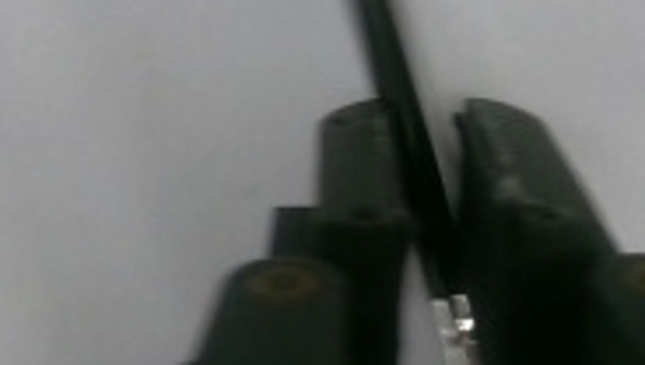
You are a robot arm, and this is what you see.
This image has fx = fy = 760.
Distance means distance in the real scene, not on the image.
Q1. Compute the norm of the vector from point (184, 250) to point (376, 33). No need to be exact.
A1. About 0.04 m apart.

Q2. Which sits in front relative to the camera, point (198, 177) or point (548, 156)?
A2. That would be point (548, 156).

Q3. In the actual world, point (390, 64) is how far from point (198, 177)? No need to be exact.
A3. approx 0.03 m

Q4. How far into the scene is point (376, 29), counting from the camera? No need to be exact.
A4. Somewhere near 0.11 m.

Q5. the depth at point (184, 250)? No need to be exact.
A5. Maybe 0.11 m.

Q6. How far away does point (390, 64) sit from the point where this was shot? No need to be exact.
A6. That's 0.11 m.

